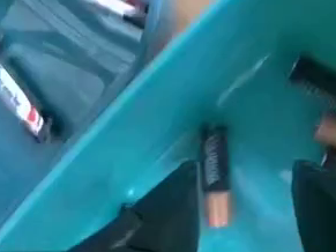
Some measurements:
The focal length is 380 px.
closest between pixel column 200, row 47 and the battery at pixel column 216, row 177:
pixel column 200, row 47
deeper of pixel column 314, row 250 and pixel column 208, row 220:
pixel column 208, row 220
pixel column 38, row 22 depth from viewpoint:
0.204 meters
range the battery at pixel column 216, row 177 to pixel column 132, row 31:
0.084 meters
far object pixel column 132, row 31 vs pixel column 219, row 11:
pixel column 132, row 31
